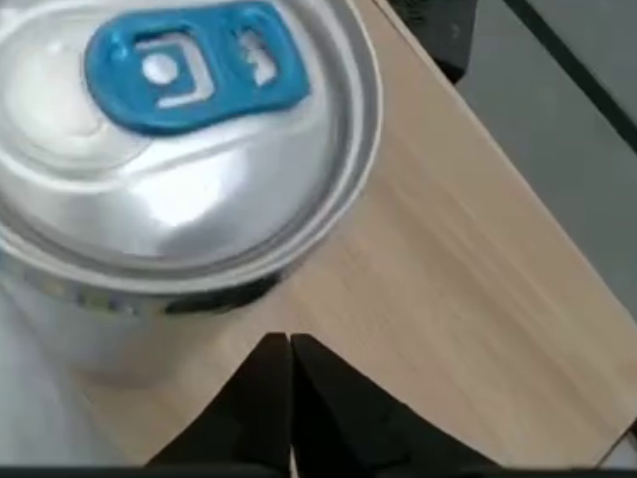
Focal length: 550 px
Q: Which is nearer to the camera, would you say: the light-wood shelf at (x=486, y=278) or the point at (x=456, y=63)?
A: the light-wood shelf at (x=486, y=278)
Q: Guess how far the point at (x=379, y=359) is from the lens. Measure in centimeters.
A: 20.8 centimeters
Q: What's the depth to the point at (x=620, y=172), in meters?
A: 1.657 meters
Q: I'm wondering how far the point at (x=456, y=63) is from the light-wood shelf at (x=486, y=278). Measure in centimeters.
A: 55.5 centimeters
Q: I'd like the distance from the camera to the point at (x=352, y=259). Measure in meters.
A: 0.218 meters
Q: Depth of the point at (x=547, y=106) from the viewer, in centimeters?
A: 165.9 centimeters
